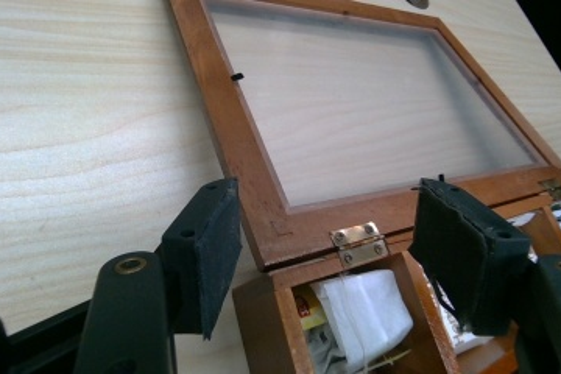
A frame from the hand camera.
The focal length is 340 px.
the hinge @ (x=359, y=240) span across (centimetres):
1.6
lens-to-hinge @ (x=359, y=240) distance (centimetres):
14.1
measured distance the pane @ (x=377, y=116) to the lid @ (x=357, y=105) (centimetres):
1.8
